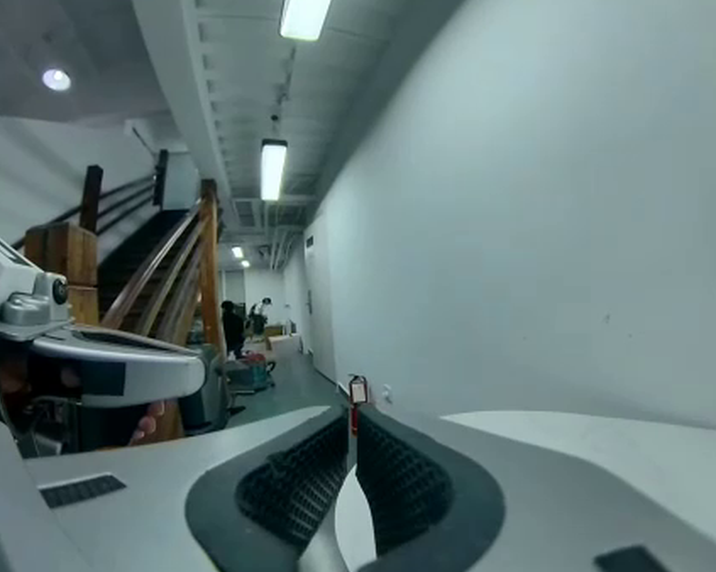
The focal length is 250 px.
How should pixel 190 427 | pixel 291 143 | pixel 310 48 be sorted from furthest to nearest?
1. pixel 291 143
2. pixel 190 427
3. pixel 310 48

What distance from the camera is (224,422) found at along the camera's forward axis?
2.00 meters

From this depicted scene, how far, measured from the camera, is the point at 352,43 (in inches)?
48.55

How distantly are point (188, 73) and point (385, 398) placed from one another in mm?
2349

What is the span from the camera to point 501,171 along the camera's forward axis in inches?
28.22

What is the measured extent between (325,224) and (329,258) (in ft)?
1.32

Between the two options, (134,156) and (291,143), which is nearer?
(291,143)

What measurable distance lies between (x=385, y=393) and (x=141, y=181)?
4.40 meters

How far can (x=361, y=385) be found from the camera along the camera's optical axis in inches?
71.43

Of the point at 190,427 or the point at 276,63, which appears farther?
the point at 190,427

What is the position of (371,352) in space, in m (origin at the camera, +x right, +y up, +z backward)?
(0.099, -0.486, -1.826)

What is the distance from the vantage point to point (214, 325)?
2.35 m

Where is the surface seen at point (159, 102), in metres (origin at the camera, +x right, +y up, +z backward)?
(-2.316, 2.143, -2.130)

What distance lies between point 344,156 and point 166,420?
2.37 metres

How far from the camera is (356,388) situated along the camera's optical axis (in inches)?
70.99

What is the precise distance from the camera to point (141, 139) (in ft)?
9.01

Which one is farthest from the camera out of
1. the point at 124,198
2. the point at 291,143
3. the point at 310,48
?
the point at 124,198

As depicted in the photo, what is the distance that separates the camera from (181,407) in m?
1.55

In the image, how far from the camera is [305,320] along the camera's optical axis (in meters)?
4.09

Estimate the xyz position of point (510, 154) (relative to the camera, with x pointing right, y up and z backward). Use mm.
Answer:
(474, 404, -674)

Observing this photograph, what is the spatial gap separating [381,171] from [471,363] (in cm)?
119.1

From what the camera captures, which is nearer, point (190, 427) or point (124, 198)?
point (190, 427)

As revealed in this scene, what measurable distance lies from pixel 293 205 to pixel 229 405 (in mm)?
2849
